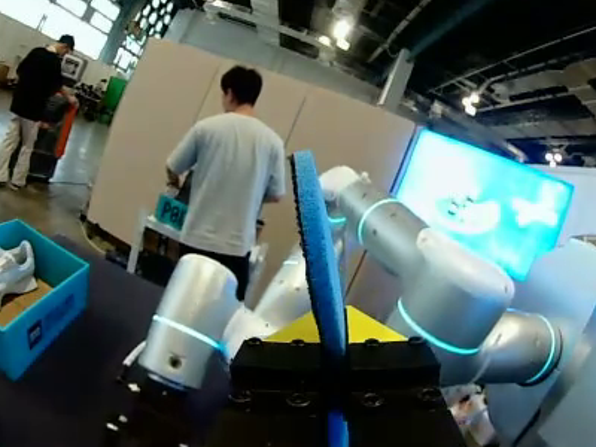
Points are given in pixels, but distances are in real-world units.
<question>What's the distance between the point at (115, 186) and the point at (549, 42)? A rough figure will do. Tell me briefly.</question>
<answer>About 19 feet apart.</answer>
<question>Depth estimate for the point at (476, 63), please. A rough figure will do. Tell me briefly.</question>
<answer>Close to 15 feet.</answer>
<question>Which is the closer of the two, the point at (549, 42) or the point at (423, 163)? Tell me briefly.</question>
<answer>The point at (423, 163) is nearer the lens.</answer>
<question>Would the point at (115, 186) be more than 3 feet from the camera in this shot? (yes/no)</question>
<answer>Yes.</answer>
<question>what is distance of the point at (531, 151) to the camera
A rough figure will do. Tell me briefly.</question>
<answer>19 feet from the camera.</answer>
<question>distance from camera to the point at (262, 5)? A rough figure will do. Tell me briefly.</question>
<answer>19 feet or so.</answer>
